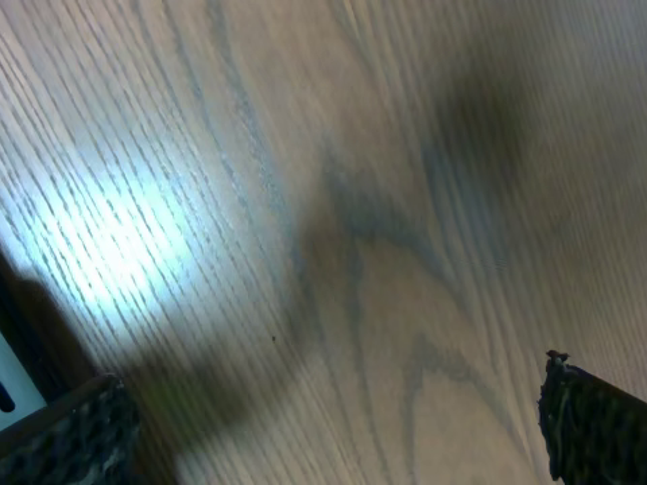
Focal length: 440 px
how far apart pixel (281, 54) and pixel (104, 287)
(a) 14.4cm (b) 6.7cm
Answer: (a) 14.4cm
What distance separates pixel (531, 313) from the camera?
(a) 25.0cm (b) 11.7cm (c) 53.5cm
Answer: (a) 25.0cm
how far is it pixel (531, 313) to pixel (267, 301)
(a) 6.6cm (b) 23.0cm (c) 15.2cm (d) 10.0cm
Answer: (c) 15.2cm
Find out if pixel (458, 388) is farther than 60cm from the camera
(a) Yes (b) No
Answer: (b) No
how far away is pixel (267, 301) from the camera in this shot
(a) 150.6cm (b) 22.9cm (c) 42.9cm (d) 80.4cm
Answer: (b) 22.9cm
